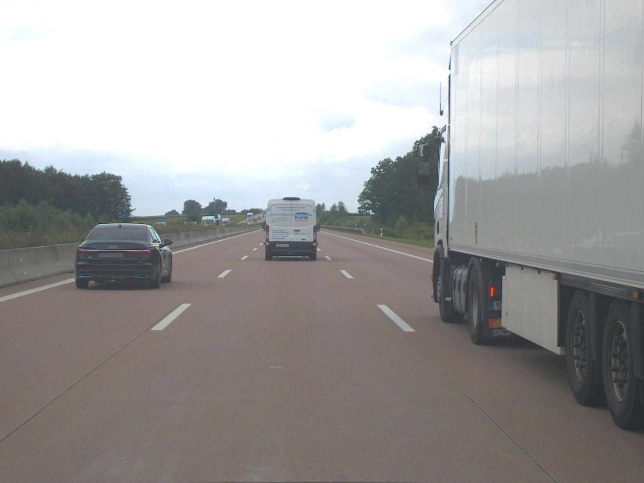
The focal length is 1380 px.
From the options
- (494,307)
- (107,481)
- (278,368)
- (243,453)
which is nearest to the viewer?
(107,481)

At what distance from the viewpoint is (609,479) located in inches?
326

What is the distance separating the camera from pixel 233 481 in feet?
26.6

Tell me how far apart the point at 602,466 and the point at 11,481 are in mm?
3655

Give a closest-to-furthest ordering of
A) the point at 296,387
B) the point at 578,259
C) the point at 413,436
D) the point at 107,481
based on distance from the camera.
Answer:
the point at 107,481
the point at 413,436
the point at 578,259
the point at 296,387

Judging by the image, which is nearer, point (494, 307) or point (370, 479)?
point (370, 479)

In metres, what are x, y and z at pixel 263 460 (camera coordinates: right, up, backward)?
(-0.37, -1.39, -8.81)

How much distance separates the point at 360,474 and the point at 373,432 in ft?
5.61

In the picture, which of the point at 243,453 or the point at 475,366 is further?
the point at 475,366

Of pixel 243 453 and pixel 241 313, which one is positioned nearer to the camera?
pixel 243 453

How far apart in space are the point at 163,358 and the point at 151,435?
17.6 ft

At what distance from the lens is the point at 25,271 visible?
3249cm

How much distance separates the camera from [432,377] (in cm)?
1360

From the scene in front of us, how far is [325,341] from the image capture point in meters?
17.5

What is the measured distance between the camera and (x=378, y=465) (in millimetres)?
8740

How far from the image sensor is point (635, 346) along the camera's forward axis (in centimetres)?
990

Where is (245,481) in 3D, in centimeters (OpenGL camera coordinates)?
(-45, -140, -808)

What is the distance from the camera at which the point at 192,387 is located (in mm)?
12535

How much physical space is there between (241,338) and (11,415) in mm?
7053

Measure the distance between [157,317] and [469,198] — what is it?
5547mm

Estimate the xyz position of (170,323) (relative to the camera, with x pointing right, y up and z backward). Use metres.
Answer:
(-2.22, -1.18, -20.17)

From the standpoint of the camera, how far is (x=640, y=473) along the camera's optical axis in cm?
851

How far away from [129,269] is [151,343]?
10.6 m
